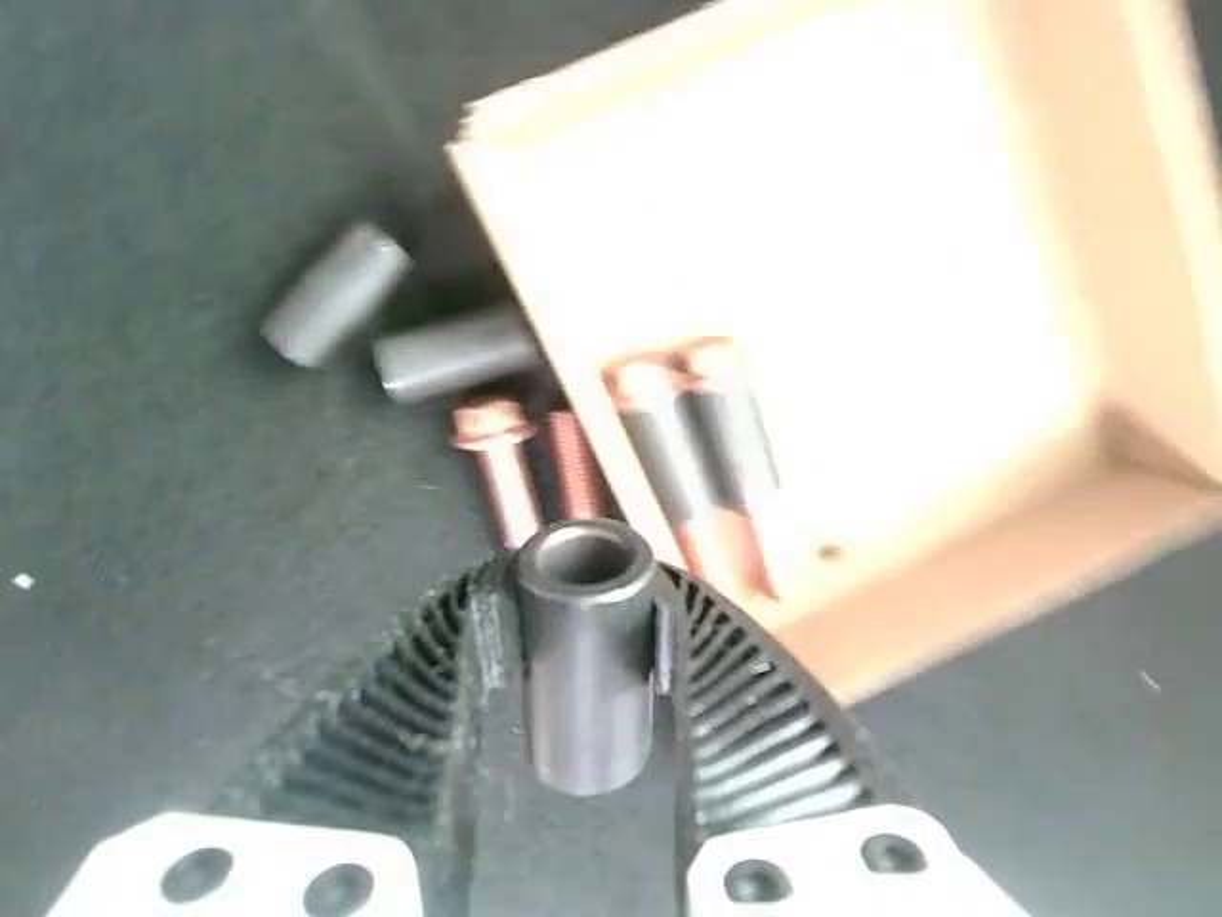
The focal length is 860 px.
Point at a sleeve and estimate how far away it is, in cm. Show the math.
Pixel: (589, 669)
Edge pixels: (584, 523), (604, 791)
Size in pixels = √((604 − 584)² + (791 − 523)²) = 269 px
True size ≈ 4.1 cm
Depth = focal length × true size ÷ size in pixels = 860 × 4.1 ÷ 269 = 13.1 cm
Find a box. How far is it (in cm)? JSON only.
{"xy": [917, 287], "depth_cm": 25.4}
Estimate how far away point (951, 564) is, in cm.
26.6
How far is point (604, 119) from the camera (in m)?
0.223
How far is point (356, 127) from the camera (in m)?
0.214
